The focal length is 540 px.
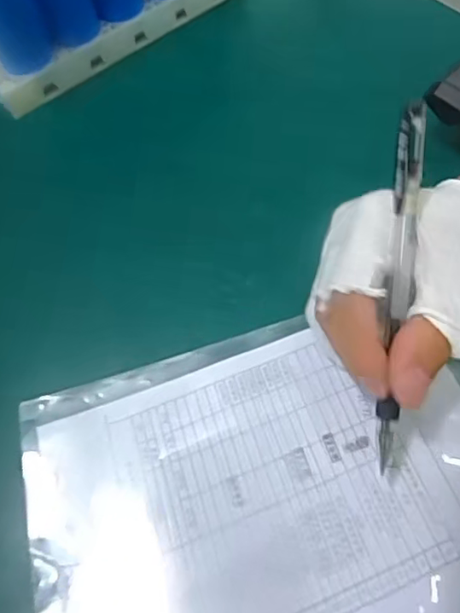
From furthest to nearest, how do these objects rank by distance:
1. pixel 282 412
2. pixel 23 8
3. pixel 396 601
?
pixel 23 8, pixel 282 412, pixel 396 601

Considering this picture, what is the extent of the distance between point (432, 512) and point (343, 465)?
0.142ft

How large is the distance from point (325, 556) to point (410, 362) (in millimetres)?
103

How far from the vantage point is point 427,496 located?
28.0 centimetres

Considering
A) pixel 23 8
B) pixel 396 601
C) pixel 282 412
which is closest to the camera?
pixel 396 601

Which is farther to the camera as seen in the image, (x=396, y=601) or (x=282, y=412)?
(x=282, y=412)

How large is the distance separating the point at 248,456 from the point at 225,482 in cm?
1.6

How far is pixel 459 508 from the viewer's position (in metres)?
0.276

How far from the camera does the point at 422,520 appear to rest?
10.89 inches

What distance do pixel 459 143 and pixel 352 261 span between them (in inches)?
7.31

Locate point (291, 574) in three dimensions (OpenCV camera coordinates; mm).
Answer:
(28, 111, 275)

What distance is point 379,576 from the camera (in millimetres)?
271

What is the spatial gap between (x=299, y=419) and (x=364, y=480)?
0.040 m

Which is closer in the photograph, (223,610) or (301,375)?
(223,610)

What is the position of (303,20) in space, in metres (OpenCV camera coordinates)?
(0.064, -0.250, 0.422)

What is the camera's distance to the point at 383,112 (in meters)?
0.396

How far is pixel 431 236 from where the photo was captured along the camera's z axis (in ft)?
0.787

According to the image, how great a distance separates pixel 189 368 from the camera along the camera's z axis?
1.021ft

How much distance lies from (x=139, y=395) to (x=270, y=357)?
0.237ft

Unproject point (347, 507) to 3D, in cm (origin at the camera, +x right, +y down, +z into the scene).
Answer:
(5.6, 8.8, 28.2)

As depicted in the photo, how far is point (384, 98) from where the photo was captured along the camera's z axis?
1.284ft

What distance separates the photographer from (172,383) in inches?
12.08

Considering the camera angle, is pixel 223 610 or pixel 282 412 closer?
pixel 223 610
